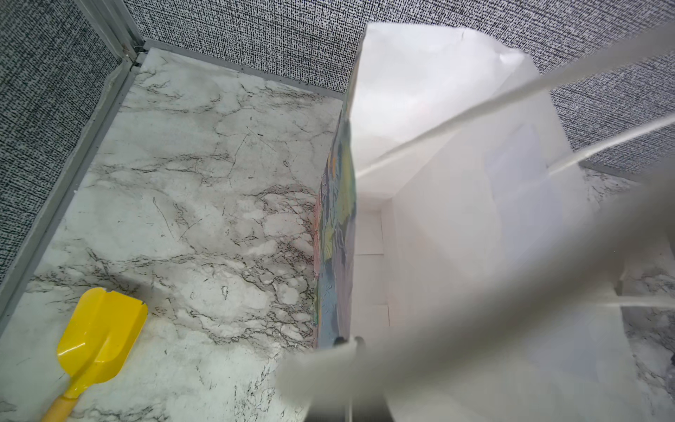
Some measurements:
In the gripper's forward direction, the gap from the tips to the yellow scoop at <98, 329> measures 12 centimeters.
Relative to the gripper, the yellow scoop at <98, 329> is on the left.
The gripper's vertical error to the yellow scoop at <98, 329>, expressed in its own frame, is 13 centimeters down.
